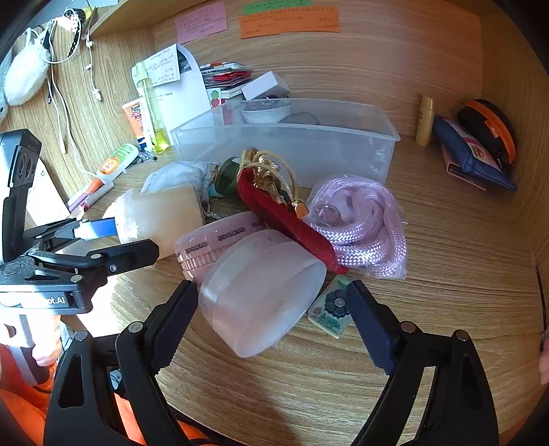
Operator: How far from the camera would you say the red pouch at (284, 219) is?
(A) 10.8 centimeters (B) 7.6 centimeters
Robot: (A) 10.8 centimeters
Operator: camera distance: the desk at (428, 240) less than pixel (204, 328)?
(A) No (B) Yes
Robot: (A) No
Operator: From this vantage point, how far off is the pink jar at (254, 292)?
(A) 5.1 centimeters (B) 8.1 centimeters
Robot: (B) 8.1 centimeters
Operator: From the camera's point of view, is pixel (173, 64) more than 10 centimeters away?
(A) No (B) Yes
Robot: (B) Yes
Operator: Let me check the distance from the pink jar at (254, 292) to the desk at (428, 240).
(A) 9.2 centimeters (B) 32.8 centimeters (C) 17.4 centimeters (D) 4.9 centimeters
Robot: (C) 17.4 centimeters
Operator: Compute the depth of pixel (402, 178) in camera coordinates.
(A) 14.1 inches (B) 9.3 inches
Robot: (B) 9.3 inches
